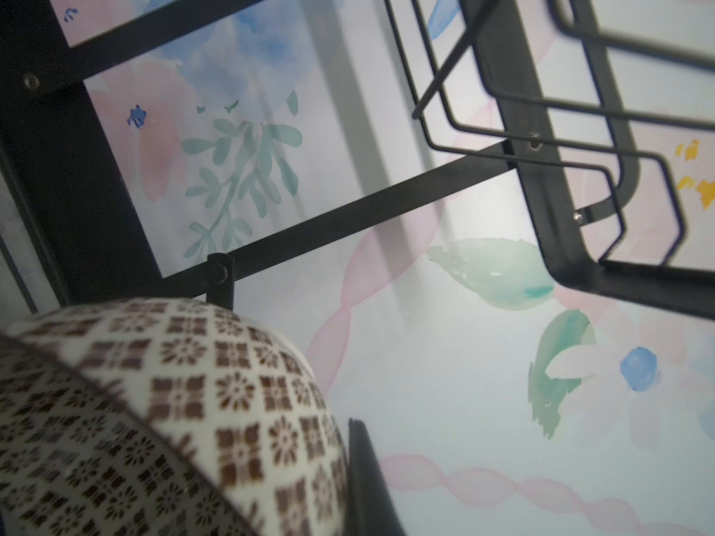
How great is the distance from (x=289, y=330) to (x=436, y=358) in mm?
105

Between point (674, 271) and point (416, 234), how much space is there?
0.123m

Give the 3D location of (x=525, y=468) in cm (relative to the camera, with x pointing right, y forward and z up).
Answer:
(12.2, 23.1, -13.8)

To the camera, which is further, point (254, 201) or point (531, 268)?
point (531, 268)

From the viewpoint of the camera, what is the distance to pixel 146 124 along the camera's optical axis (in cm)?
18.3

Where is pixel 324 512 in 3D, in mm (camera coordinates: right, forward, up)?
(-6, 57, -44)

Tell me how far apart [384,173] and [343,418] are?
0.163 metres

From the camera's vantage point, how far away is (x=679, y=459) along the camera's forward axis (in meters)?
0.240

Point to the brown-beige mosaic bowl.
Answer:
(149, 407)

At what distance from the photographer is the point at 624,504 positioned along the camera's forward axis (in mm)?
240

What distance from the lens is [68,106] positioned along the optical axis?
17.4 centimetres

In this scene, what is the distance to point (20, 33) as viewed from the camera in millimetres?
165

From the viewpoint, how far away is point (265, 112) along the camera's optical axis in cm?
19.0

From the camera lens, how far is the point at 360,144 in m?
0.199

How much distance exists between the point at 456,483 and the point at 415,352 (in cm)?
9.9

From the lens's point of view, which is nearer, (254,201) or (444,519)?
(254,201)

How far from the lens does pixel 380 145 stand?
0.656 ft
